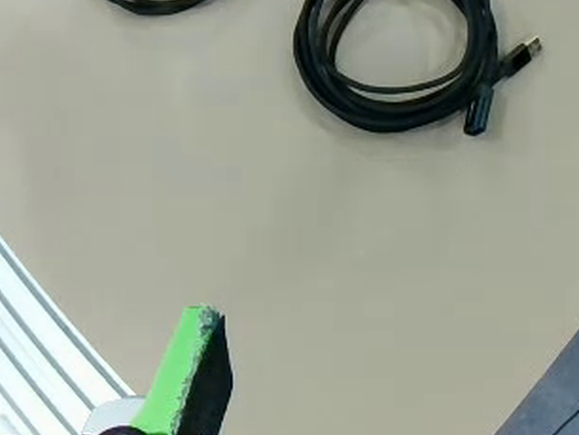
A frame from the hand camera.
[request] I'd like to know which is nearer the camera: pixel [6, 118] or pixel [284, 288].
[1] pixel [284, 288]
[2] pixel [6, 118]
[reply] [1] pixel [284, 288]
[request] Distance, pixel [12, 322] to pixel [373, 72]?
[1] 40.0 cm
[2] 169.3 cm
[3] 348.5 cm
[4] 82.3 cm
[reply] [1] 40.0 cm
[request] How much distance lies between pixel [530, 10] and pixel [284, 288], point to point?
[1] 25.3 cm
[2] 14.6 cm
[reply] [1] 25.3 cm
[request] Find the depth of pixel [12, 322].
[1] 28.0 cm
[2] 13.2 cm
[3] 59.5 cm
[4] 6.2 cm
[reply] [3] 59.5 cm
[request] Is pixel [530, 10] at less than 90 cm from the camera?
[1] No
[2] Yes
[reply] [2] Yes
[request] Let me know the depth of pixel [156, 137].
[1] 31.6 cm
[2] 21.9 cm
[3] 45.6 cm
[reply] [3] 45.6 cm
